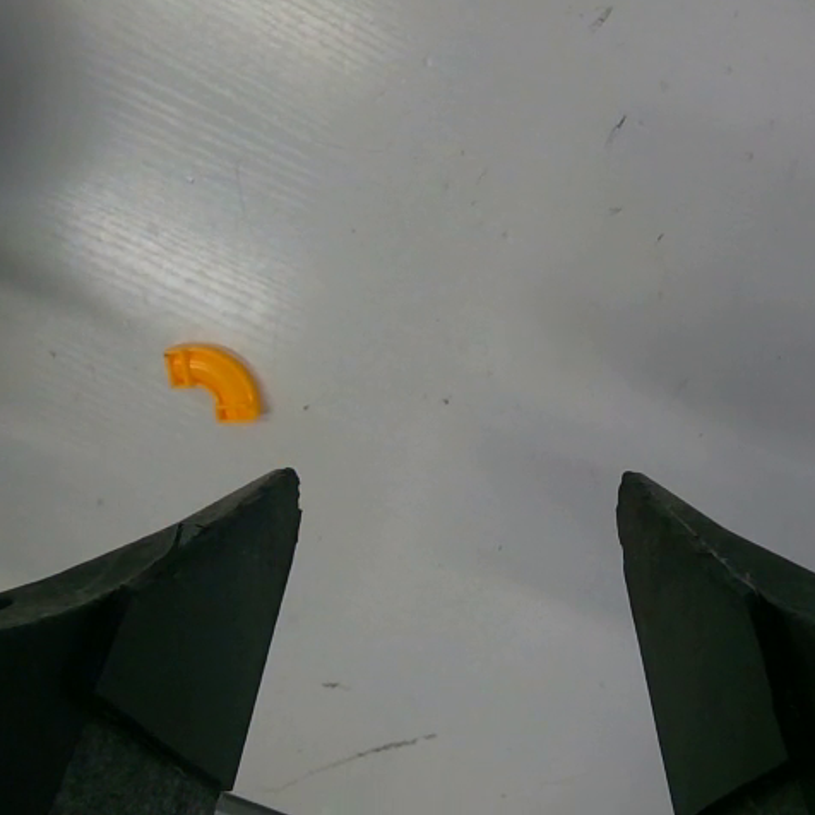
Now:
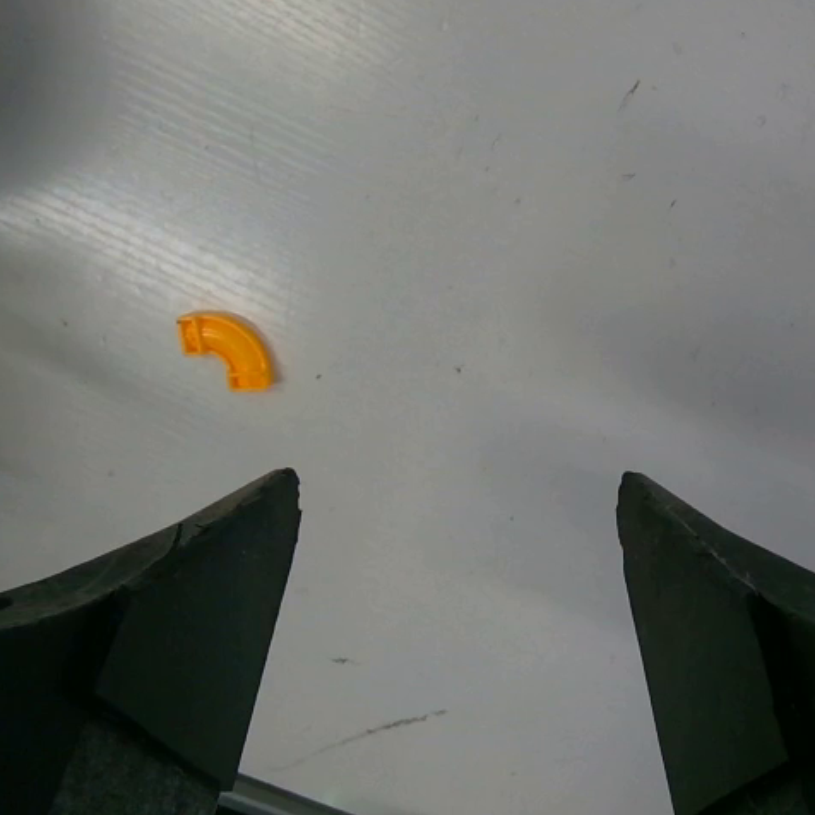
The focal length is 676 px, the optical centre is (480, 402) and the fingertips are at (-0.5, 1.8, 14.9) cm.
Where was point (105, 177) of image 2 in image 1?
[91, 211]
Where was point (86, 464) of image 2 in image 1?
[75, 494]
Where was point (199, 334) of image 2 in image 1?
[186, 367]
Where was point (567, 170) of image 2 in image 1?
[555, 203]
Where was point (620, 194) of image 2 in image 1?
[609, 226]
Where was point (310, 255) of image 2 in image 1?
[297, 288]
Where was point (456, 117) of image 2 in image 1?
[443, 151]
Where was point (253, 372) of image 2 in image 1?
[241, 404]
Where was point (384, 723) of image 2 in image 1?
[374, 746]
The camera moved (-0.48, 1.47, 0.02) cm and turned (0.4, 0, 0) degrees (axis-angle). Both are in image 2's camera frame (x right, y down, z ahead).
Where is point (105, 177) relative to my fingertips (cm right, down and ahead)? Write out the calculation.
Same point in image 1: (91, 211)
Lens distortion: small
Corrected for the turn = (91, 211) rotated by (-0.4, 0, 0) degrees = (92, 216)
Parallax in y = 216 - 177 = 39 px
Pixels from centre = 216 - 402 = -186 px
Depth = (focal length × move down - pixels from centre × move ahead) / parallax = (676 × 1.47 - (-186) × 0.02) / 39 = (993.72 - (-3.72)) / 39 = 997.44 / 39 = 25.6 cm
Right of the camera ≈ -14.4 cm
Down from the camera ≈ -8.6 cm
From the fingertips = (right, down, depth) - fingertips = (-14.4, -8.6, 25.6) - (-0.5, 1.8, 14.9) = (-13.9, -10.4, 10.7) cm
Between the fingers? no
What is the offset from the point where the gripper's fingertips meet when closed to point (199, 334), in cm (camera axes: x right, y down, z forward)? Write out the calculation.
Same point in image 1: (186, 367)
Lens distortion: small
Corrected for the turn = (186, 367) rotated by (-0.4, 0, 0) degrees = (186, 372)
Parallax in y = 372 - 334 = 38 px
Pixels from centre = 372 - 402 = -30 px
Depth = (focal length × move down - pixels from centre × move ahead) / parallax = (676 × 1.47 - (-30) × 0.02) / 38 = (993.72 - (-0.6)) / 38 = 994.32 / 38 = 26.2 cm
Right of the camera = (x - centre x) × depth / focal length = (199 - 480) × 26.2 / 676 = -10.9 cm
Down from the camera = (y - centre y) × depth / focal length = (334 - 402) × 26.2 / 676 = -2.6 cm
From the fingertips = (right, down, depth) - fingertips = (-10.9, -2.6, 26.2) - (-0.5, 1.8, 14.9) = (-10.4, -4.4, 11.3) cm
Between the fingers? no
